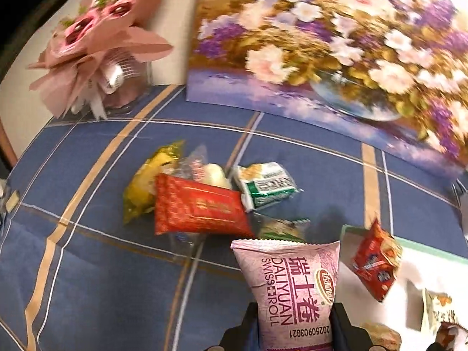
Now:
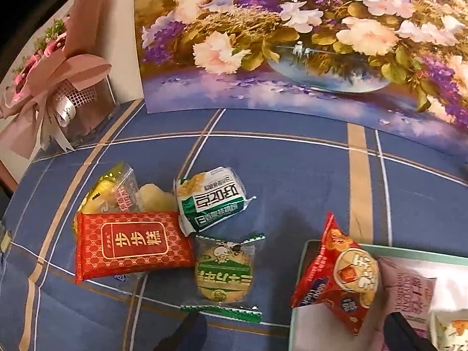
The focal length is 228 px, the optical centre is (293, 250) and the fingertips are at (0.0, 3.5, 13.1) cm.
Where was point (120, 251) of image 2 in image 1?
[202, 212]
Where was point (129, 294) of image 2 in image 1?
[183, 257]
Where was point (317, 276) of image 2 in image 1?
[371, 253]
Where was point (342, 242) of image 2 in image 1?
[384, 232]
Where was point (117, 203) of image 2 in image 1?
[192, 173]
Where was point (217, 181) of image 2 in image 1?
[273, 173]
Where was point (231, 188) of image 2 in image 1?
[285, 180]
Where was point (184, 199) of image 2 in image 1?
[247, 182]
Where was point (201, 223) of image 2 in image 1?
[259, 203]
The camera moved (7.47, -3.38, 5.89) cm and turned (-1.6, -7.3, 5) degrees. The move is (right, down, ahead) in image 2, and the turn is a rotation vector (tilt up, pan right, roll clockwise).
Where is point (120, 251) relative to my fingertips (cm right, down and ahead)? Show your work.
In image 1: (202, 212)
Lens distortion: too large to triangulate
Depth by eye: about 14.0 cm
Right of the camera: about -13.5 cm
Down from the camera: about 0.0 cm
From the fingertips = (right, down, depth) - fingertips = (-13.5, 0.0, 14.0) - (0.0, 3.5, 13.1) = (-13.5, -3.5, 0.9) cm
Between the fingers? no
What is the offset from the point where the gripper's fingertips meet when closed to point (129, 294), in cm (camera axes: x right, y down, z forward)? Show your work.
In image 1: (183, 257)
Lens distortion: too large to triangulate
Depth by eye: about 18.1 cm
Right of the camera: about -16.4 cm
Down from the camera: about 4.4 cm
From the fingertips = (right, down, depth) - fingertips = (-16.4, 4.4, 18.1) - (0.0, 3.5, 13.1) = (-16.4, 0.9, 5.0) cm
Between the fingers? no
